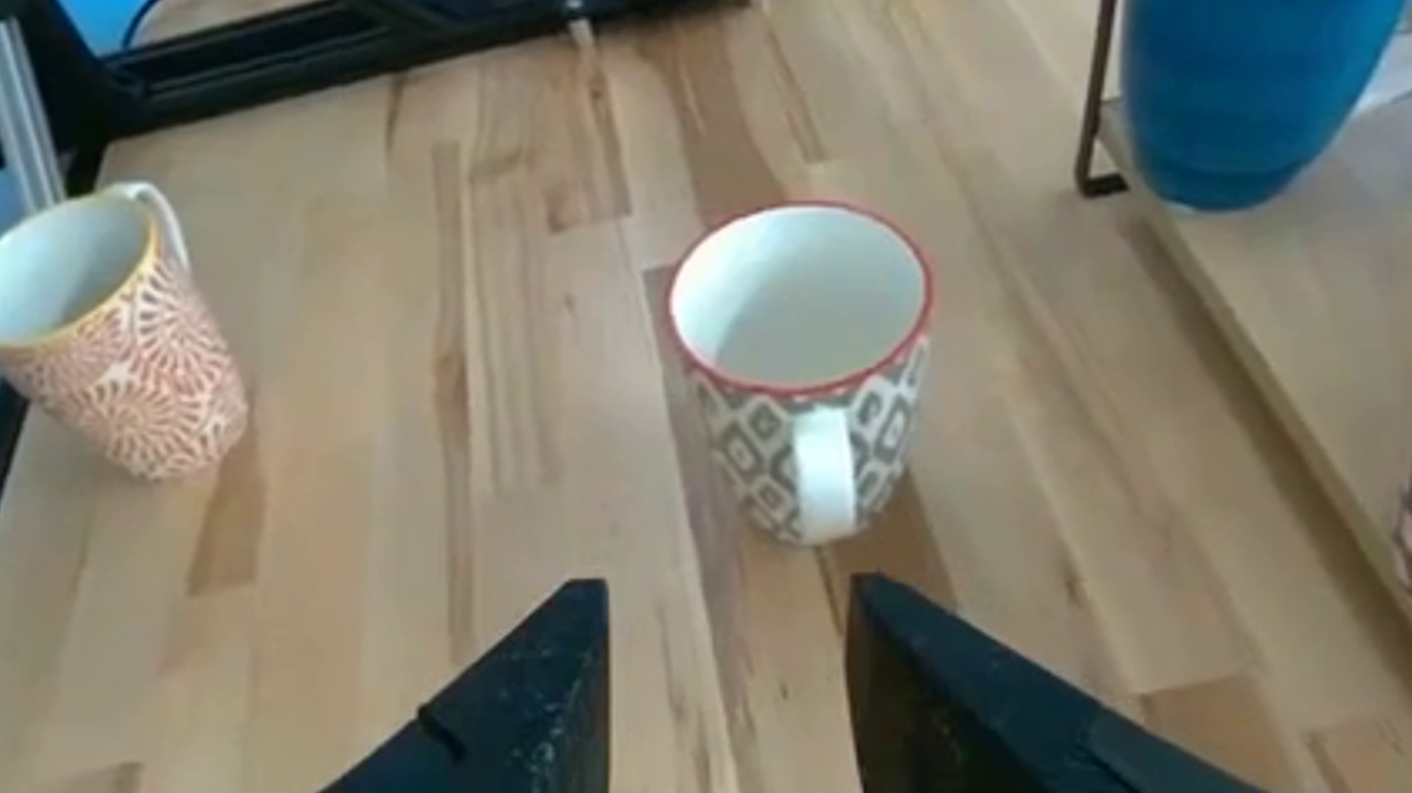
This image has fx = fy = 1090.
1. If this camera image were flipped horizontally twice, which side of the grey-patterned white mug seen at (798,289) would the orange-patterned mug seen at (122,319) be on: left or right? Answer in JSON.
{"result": "left"}
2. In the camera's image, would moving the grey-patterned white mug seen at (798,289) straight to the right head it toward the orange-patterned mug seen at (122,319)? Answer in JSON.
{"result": "no"}
